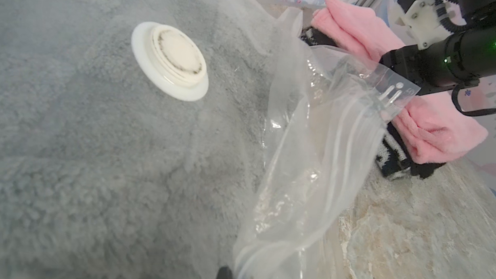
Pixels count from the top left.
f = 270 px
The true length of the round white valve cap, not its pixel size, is 6.0 centimetres.
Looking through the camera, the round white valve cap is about 16.9 centimetres away.
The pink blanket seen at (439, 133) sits 40.7 centimetres from the camera.
